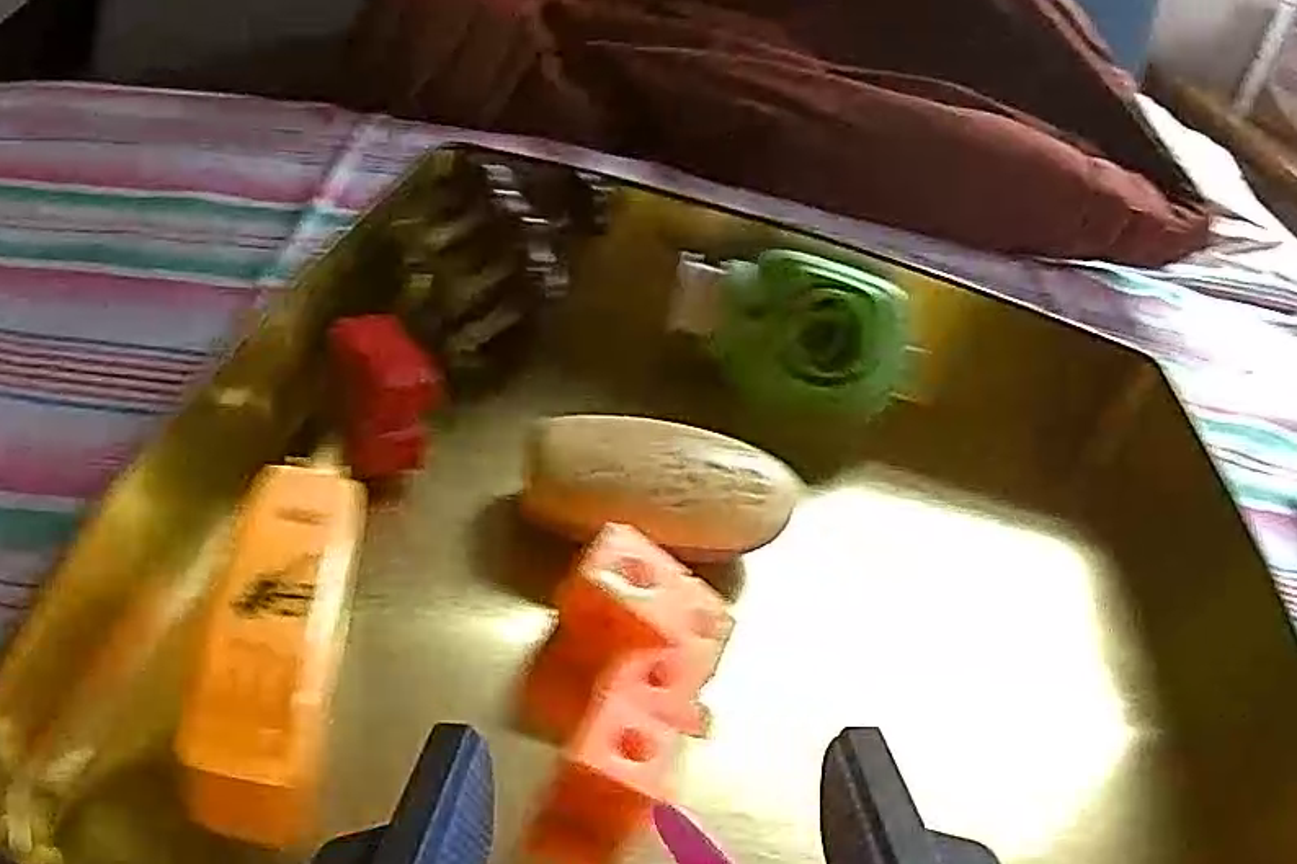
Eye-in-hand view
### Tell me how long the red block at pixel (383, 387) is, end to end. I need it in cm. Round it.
Around 4 cm long.

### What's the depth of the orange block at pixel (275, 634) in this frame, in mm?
The orange block at pixel (275, 634) sits about 172 mm away.

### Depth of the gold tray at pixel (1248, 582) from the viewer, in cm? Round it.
It's about 25 cm away.

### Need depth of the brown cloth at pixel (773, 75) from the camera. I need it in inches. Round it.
About 19 in.

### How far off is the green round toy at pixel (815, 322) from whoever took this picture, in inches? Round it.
12 in, roughly.

